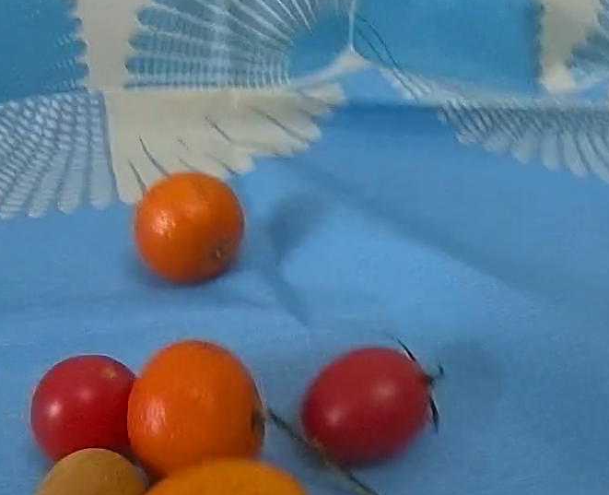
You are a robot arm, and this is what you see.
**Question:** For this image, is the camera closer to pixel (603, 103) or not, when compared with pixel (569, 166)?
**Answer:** No

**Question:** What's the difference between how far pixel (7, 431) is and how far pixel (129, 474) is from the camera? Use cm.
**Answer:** 2.7 centimeters

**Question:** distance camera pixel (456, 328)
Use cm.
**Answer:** 19.9 centimeters

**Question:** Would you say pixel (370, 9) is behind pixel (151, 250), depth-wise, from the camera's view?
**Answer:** Yes

